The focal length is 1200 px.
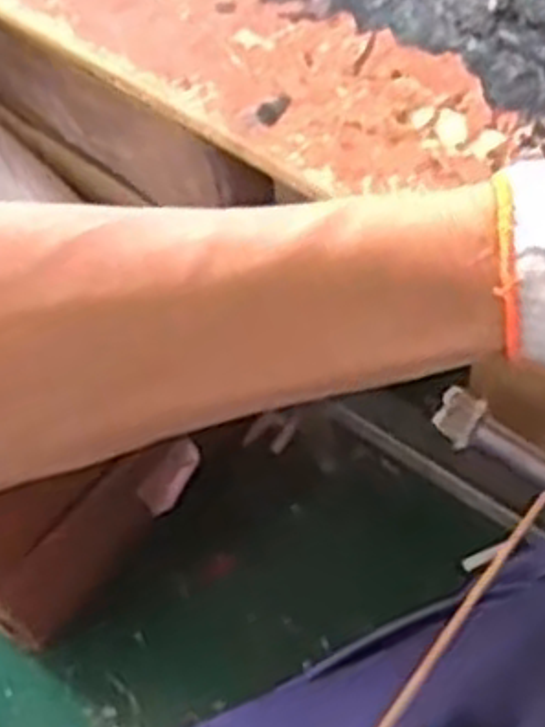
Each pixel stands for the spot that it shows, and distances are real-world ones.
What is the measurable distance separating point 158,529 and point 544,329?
949 mm

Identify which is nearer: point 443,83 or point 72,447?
point 72,447

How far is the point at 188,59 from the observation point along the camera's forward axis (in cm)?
50.5

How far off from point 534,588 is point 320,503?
0.69 metres

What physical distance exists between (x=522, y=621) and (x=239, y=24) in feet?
0.94

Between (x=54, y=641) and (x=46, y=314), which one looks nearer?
(x=46, y=314)

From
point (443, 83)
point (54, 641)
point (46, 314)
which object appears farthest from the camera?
point (54, 641)

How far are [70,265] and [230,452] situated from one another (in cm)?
95.1

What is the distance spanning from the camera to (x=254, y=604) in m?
1.17

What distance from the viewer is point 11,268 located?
30.1 cm

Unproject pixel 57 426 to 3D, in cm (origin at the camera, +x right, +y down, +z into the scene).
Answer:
(-5.4, 1.6, 31.1)

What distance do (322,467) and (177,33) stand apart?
2.519 feet

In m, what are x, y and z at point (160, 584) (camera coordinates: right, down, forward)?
(-0.105, 0.210, 1.182)

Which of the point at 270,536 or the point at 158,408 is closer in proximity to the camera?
the point at 158,408

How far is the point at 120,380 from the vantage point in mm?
307

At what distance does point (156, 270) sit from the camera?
0.30 metres

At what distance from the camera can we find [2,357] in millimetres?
301

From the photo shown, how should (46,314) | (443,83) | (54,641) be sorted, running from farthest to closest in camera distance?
(54,641) > (443,83) > (46,314)

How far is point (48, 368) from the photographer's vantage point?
30.3 cm

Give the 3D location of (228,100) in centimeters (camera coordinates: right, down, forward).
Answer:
(-1.8, -11.0, 49.5)

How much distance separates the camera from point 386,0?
1.660 ft

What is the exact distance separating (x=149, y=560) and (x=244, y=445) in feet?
0.48

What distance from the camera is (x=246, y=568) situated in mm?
1180
